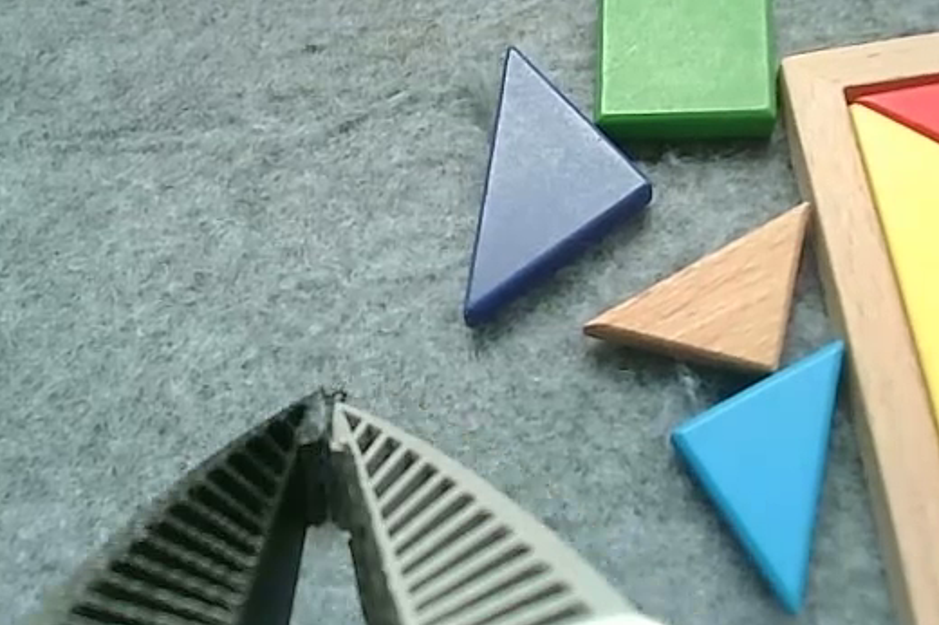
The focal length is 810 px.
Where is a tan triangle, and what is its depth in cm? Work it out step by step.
Position in the image: (719, 313)
Endpoints: (694, 264), (752, 370)
Span in the image = sqrt((752 - 694)^2 + (370 - 264)^2) = 121 px
Physical span ≈ 2.2 cm
Depth = focal length * physical span / span in the image = 810 * 2.2 / 121 = 14.7 cm
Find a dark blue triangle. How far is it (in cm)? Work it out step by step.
Position in the image: (562, 186)
Endpoints: (485, 185), (637, 211)
Span in the image = sqrt((637 - 485)^2 + (211 - 185)^2) = 154 px
Physical span ≈ 3.1 cm
Depth = focal length * physical span / span in the image = 810 * 3.1 / 154 = 16.3 cm
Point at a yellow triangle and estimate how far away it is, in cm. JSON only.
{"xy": [907, 165], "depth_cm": 14.8}
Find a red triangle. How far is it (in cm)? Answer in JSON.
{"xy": [923, 107], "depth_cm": 15.1}
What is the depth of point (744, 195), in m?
0.16
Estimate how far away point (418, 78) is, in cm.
19.6
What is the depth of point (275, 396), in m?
0.18
